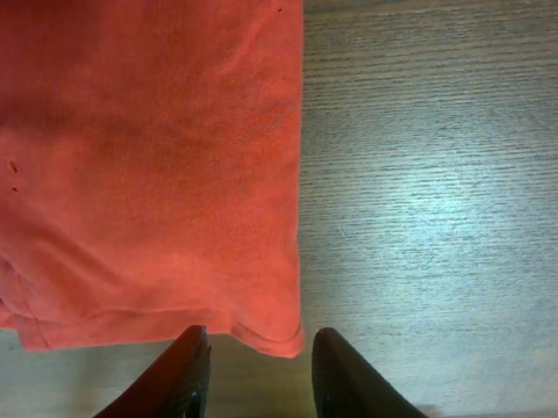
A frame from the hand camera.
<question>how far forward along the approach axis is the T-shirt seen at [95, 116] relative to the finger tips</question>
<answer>8.4 centimetres</answer>
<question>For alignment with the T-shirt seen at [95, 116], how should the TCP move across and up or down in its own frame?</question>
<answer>6.8 centimetres left, 4.1 centimetres up</answer>
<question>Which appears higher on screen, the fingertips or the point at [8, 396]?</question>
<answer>the fingertips</answer>
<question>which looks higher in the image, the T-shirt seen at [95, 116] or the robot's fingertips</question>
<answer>the T-shirt seen at [95, 116]</answer>
